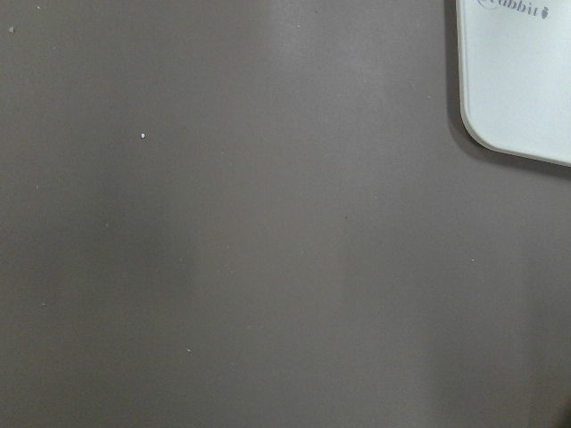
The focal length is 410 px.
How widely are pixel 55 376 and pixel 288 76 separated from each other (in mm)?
259

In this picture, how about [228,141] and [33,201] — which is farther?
[228,141]

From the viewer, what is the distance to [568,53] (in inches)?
15.94

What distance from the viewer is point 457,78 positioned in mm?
370

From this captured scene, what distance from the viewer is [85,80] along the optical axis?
28.6 centimetres

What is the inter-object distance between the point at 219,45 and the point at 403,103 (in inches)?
6.17

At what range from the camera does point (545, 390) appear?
316 millimetres

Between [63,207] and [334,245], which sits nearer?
[63,207]

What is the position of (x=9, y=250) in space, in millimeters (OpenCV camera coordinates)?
(-166, 20, 248)

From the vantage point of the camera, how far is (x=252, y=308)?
0.276 metres

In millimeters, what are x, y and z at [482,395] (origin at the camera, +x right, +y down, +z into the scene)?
(143, 131, 302)

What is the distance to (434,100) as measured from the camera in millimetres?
357

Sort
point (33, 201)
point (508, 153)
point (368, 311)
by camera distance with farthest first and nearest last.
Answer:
1. point (508, 153)
2. point (368, 311)
3. point (33, 201)

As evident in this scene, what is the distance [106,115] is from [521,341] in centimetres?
34.9

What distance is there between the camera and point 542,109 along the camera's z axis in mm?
377

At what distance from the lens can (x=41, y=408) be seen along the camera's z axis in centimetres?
23.2

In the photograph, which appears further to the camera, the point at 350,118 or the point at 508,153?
the point at 508,153

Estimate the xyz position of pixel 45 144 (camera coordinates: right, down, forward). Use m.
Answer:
(-0.156, -0.047, 0.269)

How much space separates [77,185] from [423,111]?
0.897ft

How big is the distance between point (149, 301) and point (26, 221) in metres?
0.090

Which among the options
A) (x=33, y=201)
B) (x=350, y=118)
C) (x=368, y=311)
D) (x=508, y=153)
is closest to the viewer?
(x=33, y=201)

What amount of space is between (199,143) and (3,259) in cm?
14.1

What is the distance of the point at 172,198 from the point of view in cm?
28.1
